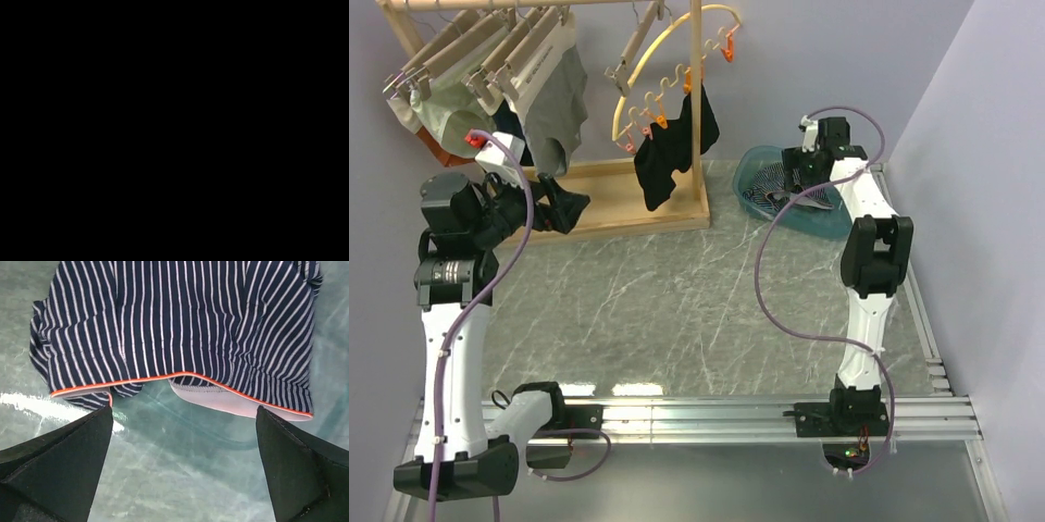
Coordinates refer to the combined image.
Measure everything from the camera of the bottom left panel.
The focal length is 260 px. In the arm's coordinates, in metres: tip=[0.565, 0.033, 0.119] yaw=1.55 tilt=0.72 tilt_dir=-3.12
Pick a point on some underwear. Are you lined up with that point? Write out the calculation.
Underwear: pixel (181, 310)
Spot straight below the gripper: (188, 394)
Gap right in the image ≈ -0.003 m
Gap up in the image ≈ 0.061 m
Image right, in the arm's axes = (cos(yaw), sin(yaw)) = (cos(1.55), sin(1.55)) = (0.021, 1.000)
Image up, in the arm's axes = (-sin(yaw), cos(yaw)) = (-1.000, 0.021)
Move = gap right * image right + gap up * image up = -0.003 * (0.021, 1.000) + 0.061 * (-1.000, 0.021) = (-0.061, -0.002) m
Goal = tip + move = (0.565, 0.033) + (-0.061, -0.002) = (0.504, 0.031) m
Length of the move = sqrt((-0.061)^2 + (-0.002)^2) = 0.061 m
Lined up (within 0.02 m)? 0.061 >= 0.02, so no
